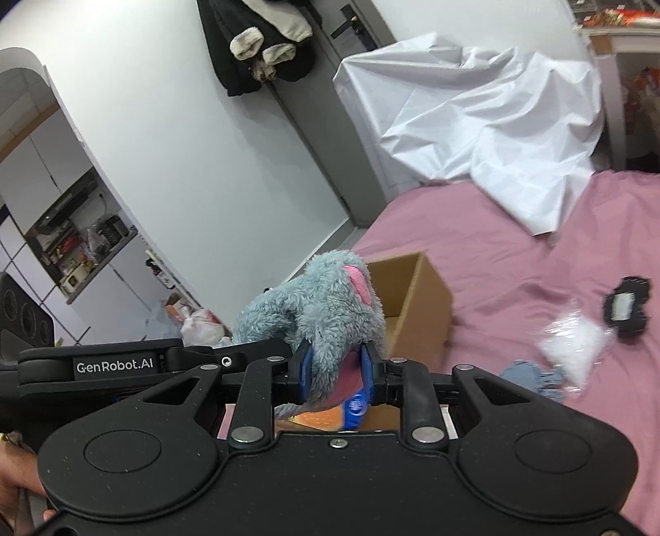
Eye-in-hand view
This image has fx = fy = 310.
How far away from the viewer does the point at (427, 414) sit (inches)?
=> roughly 2.5 in
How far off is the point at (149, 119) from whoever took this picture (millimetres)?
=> roughly 1010 mm
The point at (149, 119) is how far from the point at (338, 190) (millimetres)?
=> roughly 1058 mm
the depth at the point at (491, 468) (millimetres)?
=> roughly 43 mm
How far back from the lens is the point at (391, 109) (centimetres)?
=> roughly 64.2 cm
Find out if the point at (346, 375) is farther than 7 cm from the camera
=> yep
